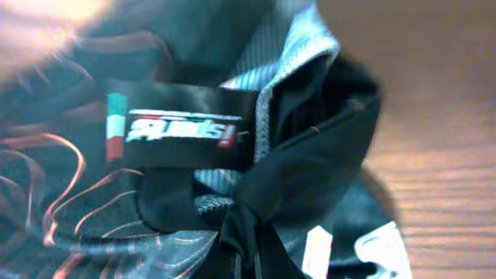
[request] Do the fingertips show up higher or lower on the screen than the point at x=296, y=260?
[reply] The fingertips are higher in the image.
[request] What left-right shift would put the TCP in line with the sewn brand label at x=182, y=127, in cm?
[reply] Approximately 3.4 centimeters to the left.
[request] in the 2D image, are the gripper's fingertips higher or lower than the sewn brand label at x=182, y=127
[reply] The gripper's fingertips are lower in the 2D image.
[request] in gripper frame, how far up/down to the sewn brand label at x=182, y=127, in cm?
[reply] The gripper should go 2.0 centimeters up.
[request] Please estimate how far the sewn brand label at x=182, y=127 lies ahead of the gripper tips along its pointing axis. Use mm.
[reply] 53 millimeters ahead.
